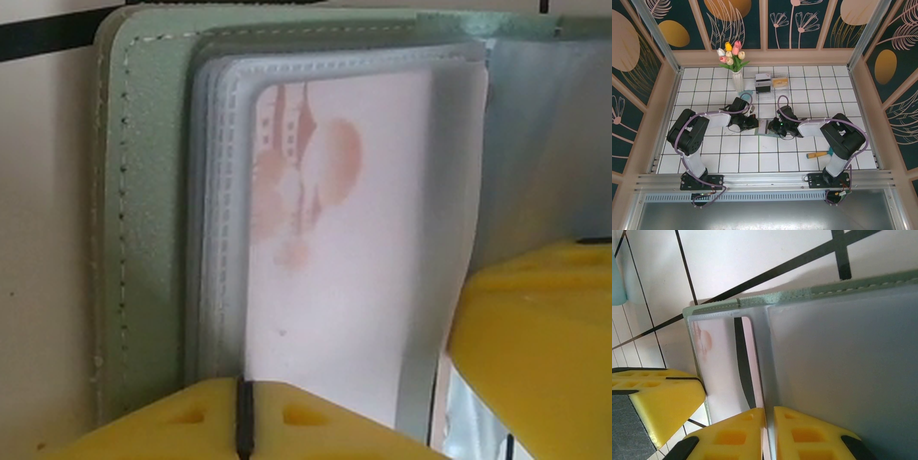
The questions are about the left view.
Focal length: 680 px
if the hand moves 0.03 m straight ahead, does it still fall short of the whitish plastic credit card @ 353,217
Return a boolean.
False
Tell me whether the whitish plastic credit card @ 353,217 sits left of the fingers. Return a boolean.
False
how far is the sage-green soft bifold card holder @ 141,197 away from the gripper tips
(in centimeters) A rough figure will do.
4
